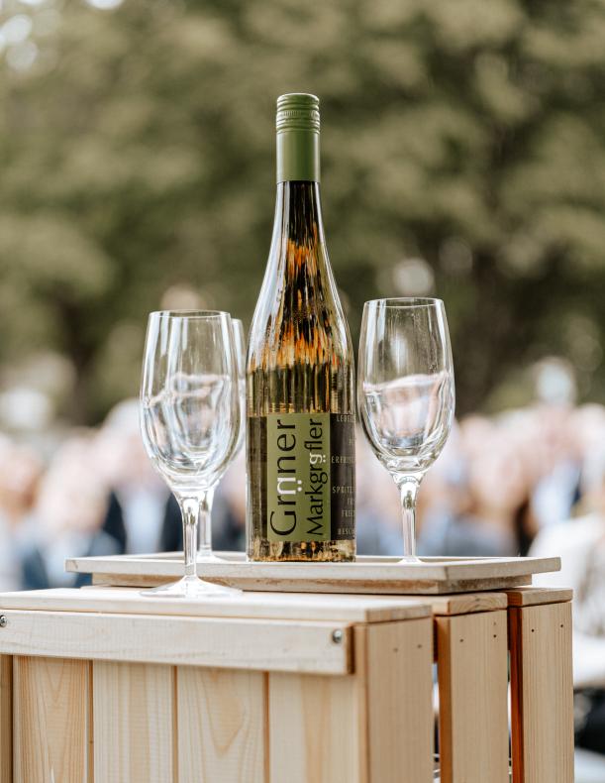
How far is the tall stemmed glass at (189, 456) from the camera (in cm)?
97.8
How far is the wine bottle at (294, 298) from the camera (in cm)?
104.5
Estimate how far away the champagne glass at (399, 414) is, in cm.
98.2
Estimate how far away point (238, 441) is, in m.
1.06
